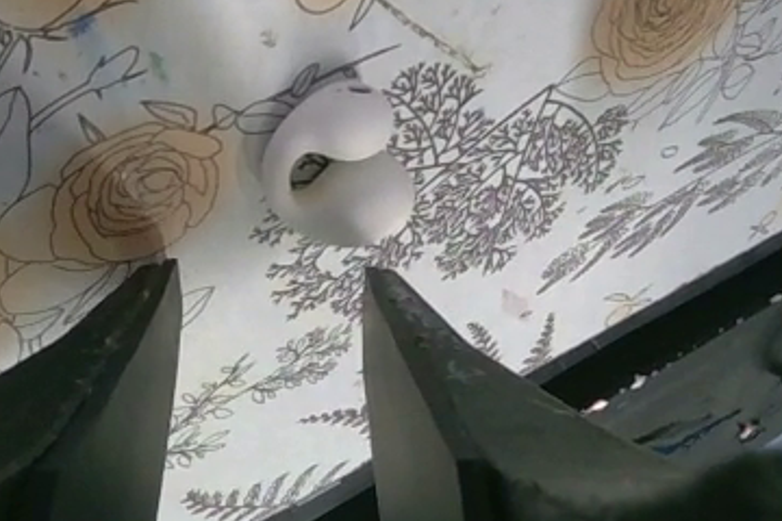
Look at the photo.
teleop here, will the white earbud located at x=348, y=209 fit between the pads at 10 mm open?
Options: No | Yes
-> No
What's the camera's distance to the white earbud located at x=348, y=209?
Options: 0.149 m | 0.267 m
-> 0.149 m
